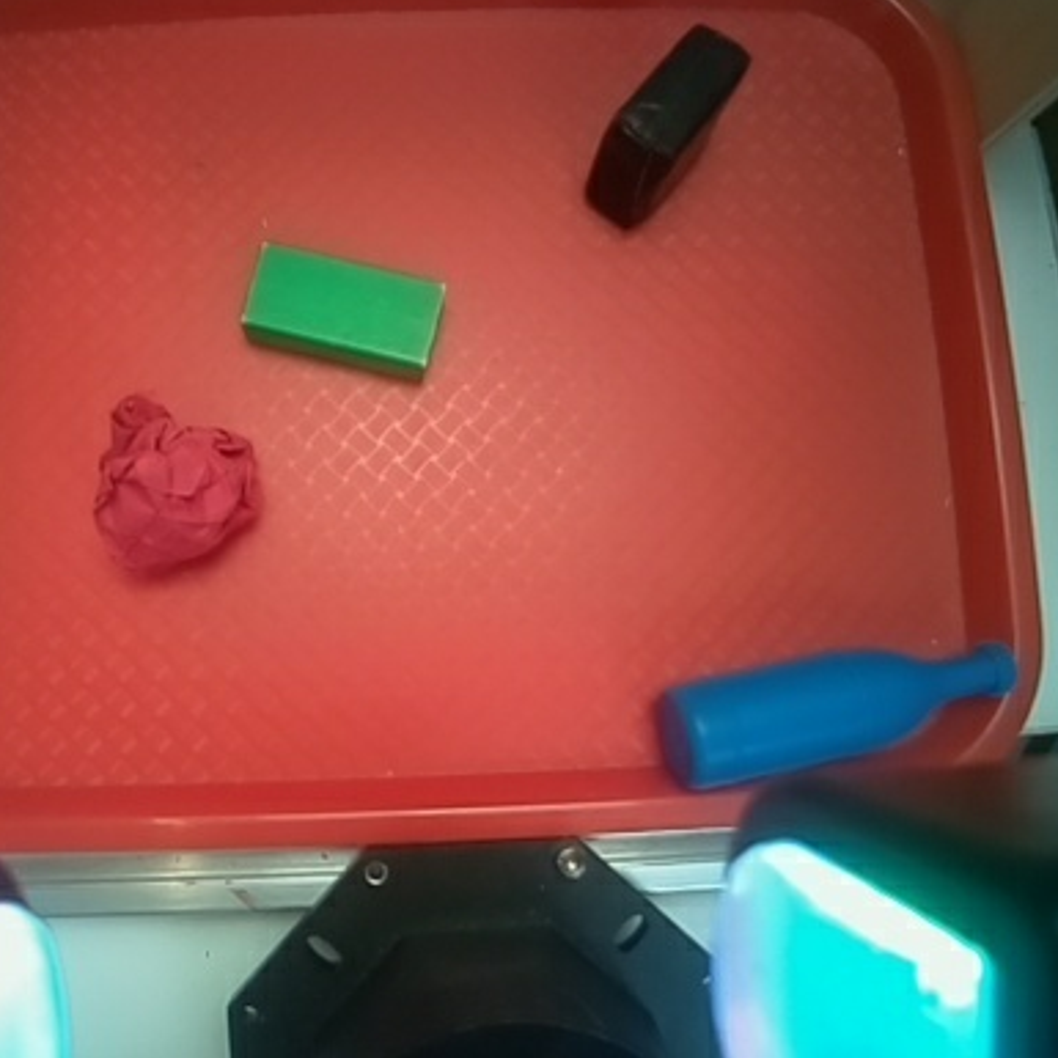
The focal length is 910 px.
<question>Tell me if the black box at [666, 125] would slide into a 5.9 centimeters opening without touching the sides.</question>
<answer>yes</answer>
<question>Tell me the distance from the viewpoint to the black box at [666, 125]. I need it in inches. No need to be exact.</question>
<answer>It's roughly 11 inches from the lens.</answer>
